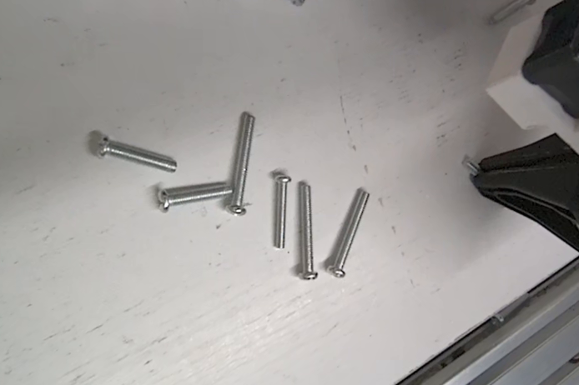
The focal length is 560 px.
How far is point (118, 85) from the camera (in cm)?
23.5
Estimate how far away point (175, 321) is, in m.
0.249
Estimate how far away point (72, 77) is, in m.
0.228
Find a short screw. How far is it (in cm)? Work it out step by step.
Pixel: (279, 236)
Edge pixels: (281, 172), (282, 248)
Size in the image = sqrt((282 - 281)^2 + (248 - 172)^2) = 76 px
True size: about 3.4 cm
Depth = focal length * true size / size in the image = 560 * 3.4 / 76 = 25.1 cm
